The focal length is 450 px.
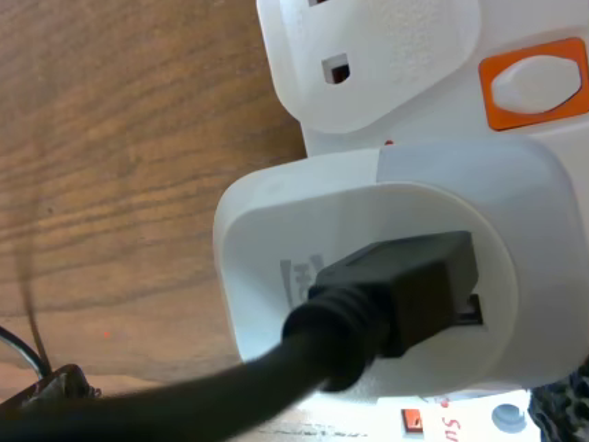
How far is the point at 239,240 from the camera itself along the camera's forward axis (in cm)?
8.7

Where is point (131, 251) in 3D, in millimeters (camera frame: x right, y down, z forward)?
(-64, 12, 174)

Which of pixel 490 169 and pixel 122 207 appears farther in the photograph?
pixel 122 207

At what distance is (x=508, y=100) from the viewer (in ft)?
0.302

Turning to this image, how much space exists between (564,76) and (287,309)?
7.3 centimetres

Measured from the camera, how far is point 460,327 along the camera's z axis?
0.229ft

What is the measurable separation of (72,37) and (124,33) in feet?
0.086

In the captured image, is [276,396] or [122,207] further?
[122,207]

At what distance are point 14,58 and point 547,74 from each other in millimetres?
196

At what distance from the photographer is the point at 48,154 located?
18.5cm

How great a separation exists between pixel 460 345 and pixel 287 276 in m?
0.032

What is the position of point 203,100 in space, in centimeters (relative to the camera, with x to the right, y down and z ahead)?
(-3.1, -4.0, 15.1)

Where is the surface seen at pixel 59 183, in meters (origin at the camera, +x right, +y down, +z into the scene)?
(-0.097, -0.016, 0.185)

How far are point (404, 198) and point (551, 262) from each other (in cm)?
2.3

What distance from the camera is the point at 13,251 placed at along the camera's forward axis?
8.04 inches

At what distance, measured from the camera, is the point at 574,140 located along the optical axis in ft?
0.300

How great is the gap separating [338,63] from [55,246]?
0.152 m

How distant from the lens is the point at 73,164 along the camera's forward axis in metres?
0.180

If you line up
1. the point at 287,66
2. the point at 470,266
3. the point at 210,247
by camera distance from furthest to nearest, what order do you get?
the point at 210,247 → the point at 287,66 → the point at 470,266

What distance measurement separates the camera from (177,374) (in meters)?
0.175

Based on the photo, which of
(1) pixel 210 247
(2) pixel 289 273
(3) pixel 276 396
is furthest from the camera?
(1) pixel 210 247

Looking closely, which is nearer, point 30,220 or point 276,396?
point 276,396

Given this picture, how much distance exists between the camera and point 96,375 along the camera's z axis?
0.636 feet
